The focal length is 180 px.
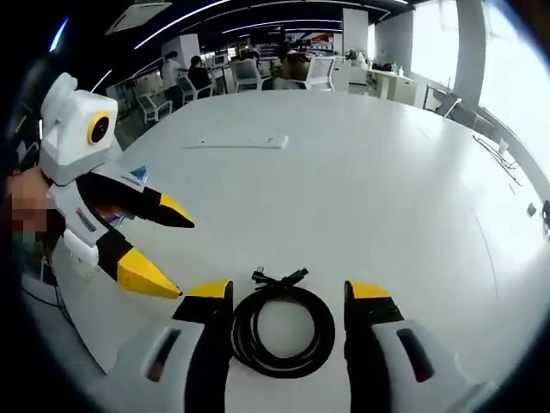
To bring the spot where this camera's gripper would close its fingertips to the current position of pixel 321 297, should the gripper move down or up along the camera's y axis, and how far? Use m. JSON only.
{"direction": "down", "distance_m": 0.055}

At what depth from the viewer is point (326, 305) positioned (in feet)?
0.577

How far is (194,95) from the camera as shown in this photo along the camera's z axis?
2276 millimetres

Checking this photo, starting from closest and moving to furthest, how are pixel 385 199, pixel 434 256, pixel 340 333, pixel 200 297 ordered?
pixel 200 297 → pixel 340 333 → pixel 434 256 → pixel 385 199

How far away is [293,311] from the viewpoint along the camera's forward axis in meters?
0.175

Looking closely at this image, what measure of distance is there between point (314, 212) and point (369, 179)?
136 mm

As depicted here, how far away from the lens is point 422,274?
0.180 meters

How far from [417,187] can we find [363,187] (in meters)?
0.124

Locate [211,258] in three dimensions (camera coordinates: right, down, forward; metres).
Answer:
(-0.099, 0.079, 0.225)

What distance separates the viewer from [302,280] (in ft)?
0.655

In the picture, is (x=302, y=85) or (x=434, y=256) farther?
(x=302, y=85)

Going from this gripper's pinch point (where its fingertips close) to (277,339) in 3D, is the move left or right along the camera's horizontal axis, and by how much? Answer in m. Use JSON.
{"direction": "left", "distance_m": 0.019}

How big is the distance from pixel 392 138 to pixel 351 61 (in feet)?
10.046

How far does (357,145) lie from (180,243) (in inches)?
16.41

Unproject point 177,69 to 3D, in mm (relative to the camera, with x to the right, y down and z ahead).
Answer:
(-2003, -2464, 2278)

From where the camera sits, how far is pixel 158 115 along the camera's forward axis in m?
2.244

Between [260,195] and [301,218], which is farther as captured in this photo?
[260,195]

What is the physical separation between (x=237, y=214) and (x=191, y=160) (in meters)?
0.240

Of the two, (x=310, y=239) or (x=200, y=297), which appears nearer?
(x=200, y=297)

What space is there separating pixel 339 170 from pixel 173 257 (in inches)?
12.80

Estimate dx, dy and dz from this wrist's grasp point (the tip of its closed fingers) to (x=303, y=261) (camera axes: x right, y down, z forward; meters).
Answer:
(0.013, 0.021, 0.089)

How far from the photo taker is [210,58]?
256.2 centimetres

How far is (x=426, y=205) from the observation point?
259 millimetres

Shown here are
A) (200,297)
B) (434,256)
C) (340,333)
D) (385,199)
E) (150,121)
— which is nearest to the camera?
(200,297)

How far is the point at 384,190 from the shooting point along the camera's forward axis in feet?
0.953

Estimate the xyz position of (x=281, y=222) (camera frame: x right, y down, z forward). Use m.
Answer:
(-0.004, 0.031, 0.262)

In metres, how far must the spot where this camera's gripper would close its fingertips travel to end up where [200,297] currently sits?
0.074
